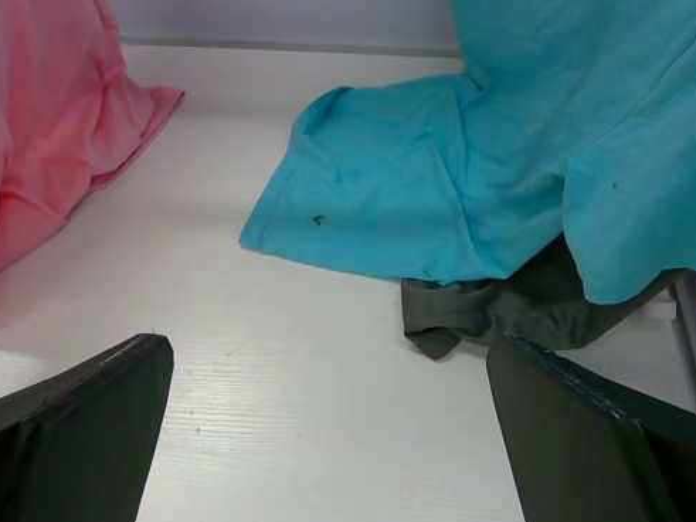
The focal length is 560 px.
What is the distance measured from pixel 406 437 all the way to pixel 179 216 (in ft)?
1.004

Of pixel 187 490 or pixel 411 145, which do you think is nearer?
pixel 187 490

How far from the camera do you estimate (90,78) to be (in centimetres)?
57.8

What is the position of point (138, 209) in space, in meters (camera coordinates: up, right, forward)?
(0.053, -0.213, 0.560)

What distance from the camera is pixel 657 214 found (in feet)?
1.015

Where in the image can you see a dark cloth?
[502, 305]

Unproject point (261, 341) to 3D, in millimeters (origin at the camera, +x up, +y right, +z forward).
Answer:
(-70, -76, 486)

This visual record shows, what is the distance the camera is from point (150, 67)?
67.8 centimetres

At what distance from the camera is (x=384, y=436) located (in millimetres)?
443

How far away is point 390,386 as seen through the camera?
466mm

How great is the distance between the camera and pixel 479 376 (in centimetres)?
47.1

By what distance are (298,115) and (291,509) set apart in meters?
0.416

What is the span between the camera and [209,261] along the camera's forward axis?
1.735 ft

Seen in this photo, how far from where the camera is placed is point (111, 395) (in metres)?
0.111

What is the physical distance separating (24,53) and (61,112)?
0.301 ft

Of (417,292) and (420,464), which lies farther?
(417,292)

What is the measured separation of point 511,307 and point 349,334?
0.139 metres

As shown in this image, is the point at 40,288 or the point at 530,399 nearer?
the point at 530,399

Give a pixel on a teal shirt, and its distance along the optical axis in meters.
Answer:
[559, 117], 0.441 meters
